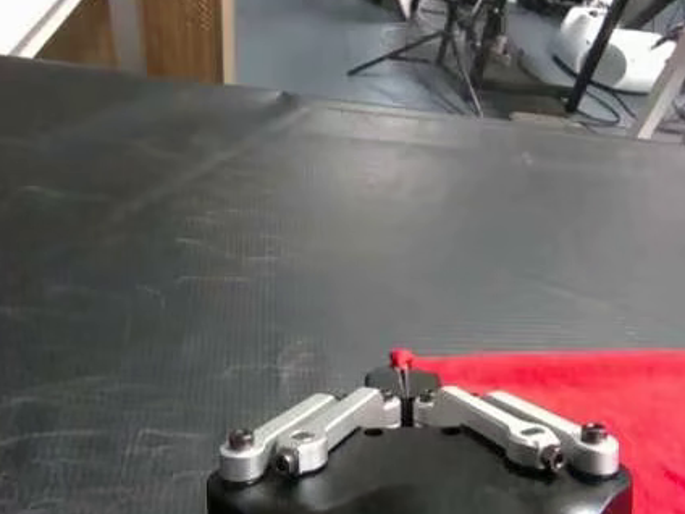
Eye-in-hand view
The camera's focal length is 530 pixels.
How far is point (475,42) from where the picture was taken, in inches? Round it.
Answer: Approximately 82 inches.
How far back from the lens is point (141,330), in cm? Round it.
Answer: Approximately 22 centimetres.
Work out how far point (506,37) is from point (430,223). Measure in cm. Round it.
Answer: Approximately 272 centimetres.
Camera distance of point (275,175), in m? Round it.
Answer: Approximately 0.31 metres.
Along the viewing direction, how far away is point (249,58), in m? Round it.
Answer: Approximately 2.20 metres.
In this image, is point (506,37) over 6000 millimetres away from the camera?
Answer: No.
